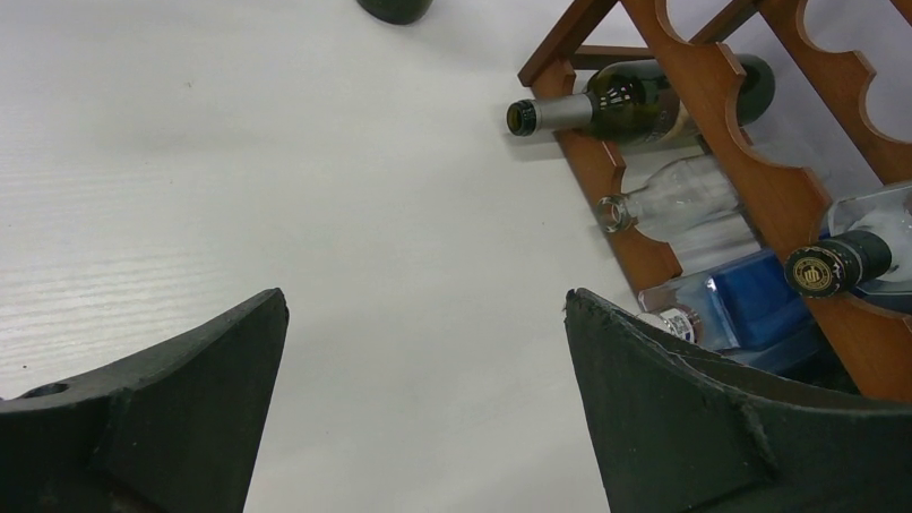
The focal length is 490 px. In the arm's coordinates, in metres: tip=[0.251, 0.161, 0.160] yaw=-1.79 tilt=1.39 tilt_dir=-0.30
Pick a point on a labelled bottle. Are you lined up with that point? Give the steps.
Labelled bottle: at (687, 196)
Going straight down, the gripper lands at: (315, 389)
Offset right in the image: about 0.276 m
Offset up in the image: about 0.166 m
Image right, in the arm's axes = (cos(yaw), sin(yaw)) = (cos(-1.79), sin(-1.79)) = (-0.217, -0.976)
Image up, in the arm's axes = (-sin(yaw), cos(yaw)) = (0.976, -0.217)
Move = offset right * image right + offset up * image up = 0.276 * (-0.217, -0.976) + 0.166 * (0.976, -0.217) = (0.102, -0.305) m
Goal = tip + move = (0.251, 0.161) + (0.102, -0.305) = (0.353, -0.144) m
Length of the move = sqrt(0.102^2 + (-0.305)^2) = 0.322 m
Lined up (within 0.02 m)? 0.322 >= 0.02, so no
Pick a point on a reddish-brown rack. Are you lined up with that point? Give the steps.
Reddish-brown rack: at (783, 195)
Going straight down, the gripper lands at: (315, 389)
Offset right in the image: about 0.242 m
Offset up in the image: about 0.108 m
Image right, in the arm's axes = (cos(yaw), sin(yaw)) = (cos(-1.79), sin(-1.79)) = (-0.217, -0.976)
Image up, in the arm's axes = (-sin(yaw), cos(yaw)) = (0.976, -0.217)
Move = offset right * image right + offset up * image up = 0.242 * (-0.217, -0.976) + 0.108 * (0.976, -0.217) = (0.053, -0.260) m
Goal = tip + move = (0.251, 0.161) + (0.053, -0.260) = (0.304, -0.099) m
Length of the move = sqrt(0.053^2 + (-0.260)^2) = 0.265 m
Lined up (within 0.02 m)? 0.265 >= 0.02, so no
